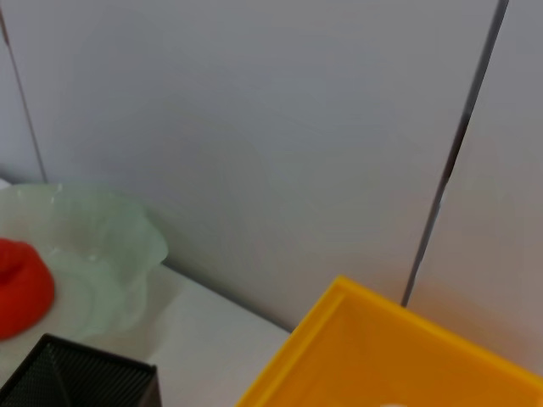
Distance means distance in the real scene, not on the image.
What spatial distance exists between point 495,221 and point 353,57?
128 mm

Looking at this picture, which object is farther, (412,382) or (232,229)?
(232,229)

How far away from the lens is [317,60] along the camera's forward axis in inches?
12.23

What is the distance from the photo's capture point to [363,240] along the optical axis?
14.44 inches

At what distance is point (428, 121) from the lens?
29.5 centimetres

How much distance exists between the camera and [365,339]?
1.168 ft

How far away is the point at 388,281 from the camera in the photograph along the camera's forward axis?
1.231ft

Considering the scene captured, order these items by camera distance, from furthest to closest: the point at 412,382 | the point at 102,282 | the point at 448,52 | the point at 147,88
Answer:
the point at 102,282 → the point at 147,88 → the point at 412,382 → the point at 448,52

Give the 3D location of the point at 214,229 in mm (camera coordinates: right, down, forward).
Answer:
(-55, 22, 450)

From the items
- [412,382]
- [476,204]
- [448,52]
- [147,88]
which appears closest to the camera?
[448,52]

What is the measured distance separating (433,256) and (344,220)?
0.065 meters

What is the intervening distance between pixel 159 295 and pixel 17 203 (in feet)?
0.510

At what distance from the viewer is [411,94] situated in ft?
0.957

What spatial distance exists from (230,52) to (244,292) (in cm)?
22.4

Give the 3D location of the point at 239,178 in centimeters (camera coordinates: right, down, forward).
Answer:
(-2.9, -2.1, 39.9)

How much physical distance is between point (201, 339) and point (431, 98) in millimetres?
268

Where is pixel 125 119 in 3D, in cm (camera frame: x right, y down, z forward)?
(-12.7, -7.1, 43.4)

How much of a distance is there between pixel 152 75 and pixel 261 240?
0.155 m

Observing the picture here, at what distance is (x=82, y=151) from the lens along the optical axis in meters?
0.491

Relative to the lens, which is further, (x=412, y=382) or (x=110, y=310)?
(x=110, y=310)

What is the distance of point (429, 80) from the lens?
28.2 centimetres

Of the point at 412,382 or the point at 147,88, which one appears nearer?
the point at 412,382

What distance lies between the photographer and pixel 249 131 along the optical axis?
37.0cm
